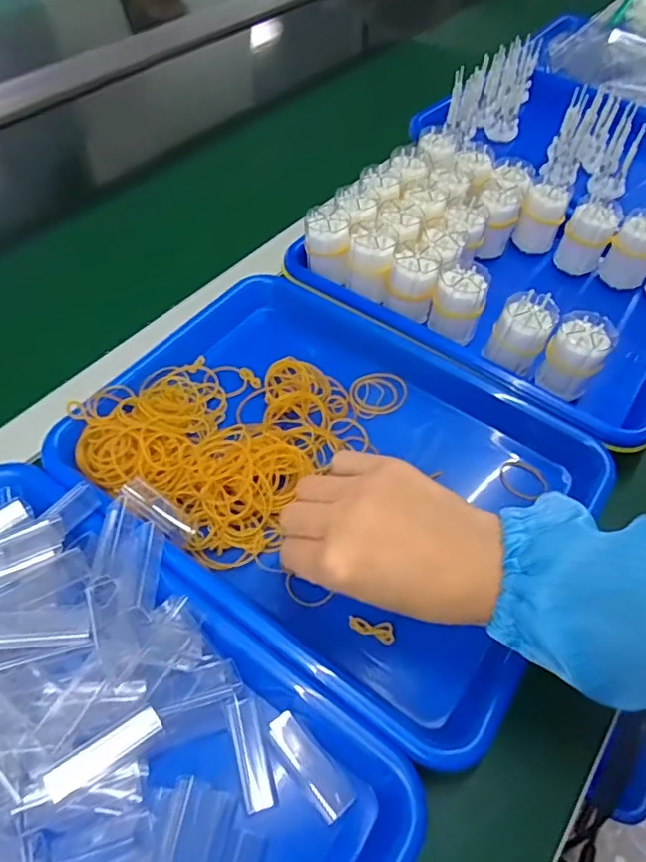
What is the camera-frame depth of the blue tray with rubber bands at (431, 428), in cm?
40.9
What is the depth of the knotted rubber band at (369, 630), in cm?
34.0
